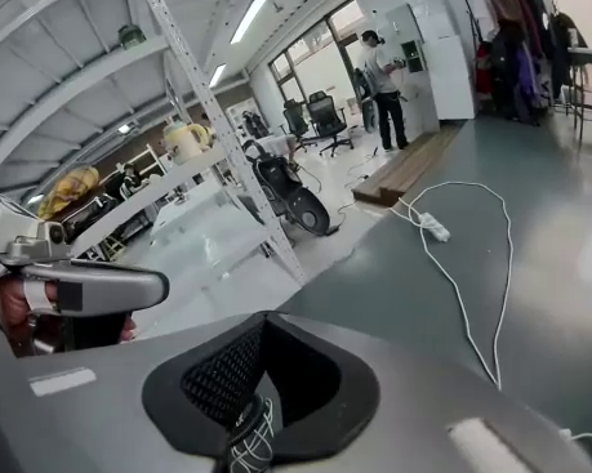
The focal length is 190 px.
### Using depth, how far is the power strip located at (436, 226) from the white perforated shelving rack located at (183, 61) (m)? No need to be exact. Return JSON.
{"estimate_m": 1.22}

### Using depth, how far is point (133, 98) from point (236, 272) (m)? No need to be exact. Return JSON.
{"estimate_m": 1.28}

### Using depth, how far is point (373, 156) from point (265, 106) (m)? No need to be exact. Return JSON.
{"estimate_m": 4.02}

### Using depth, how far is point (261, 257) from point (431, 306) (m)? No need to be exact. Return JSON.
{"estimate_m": 1.12}

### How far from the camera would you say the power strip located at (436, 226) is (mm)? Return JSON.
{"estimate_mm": 855}

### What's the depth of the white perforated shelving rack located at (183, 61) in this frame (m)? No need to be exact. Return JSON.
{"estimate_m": 0.39}

